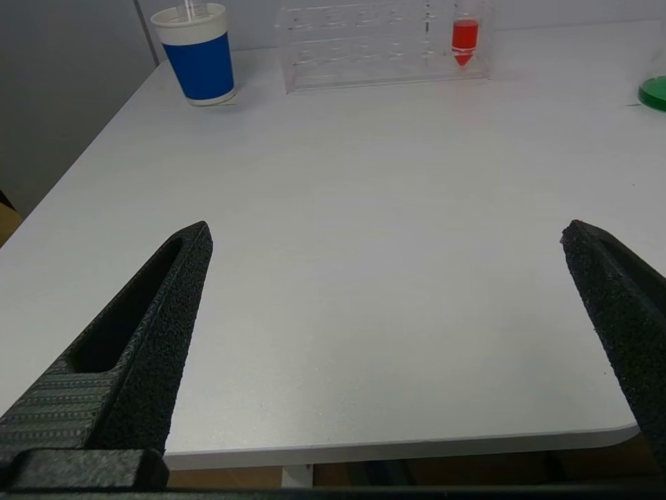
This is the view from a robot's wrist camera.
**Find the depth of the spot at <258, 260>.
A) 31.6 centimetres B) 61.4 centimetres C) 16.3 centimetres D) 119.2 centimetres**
A

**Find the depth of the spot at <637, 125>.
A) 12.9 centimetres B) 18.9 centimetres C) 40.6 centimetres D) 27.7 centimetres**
C

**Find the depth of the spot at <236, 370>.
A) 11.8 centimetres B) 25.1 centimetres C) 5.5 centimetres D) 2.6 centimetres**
B

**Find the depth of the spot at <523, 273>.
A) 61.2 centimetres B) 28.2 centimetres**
B

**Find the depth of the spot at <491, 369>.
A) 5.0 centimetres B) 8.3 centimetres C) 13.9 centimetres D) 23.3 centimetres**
D

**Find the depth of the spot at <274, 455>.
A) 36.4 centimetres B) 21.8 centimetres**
B

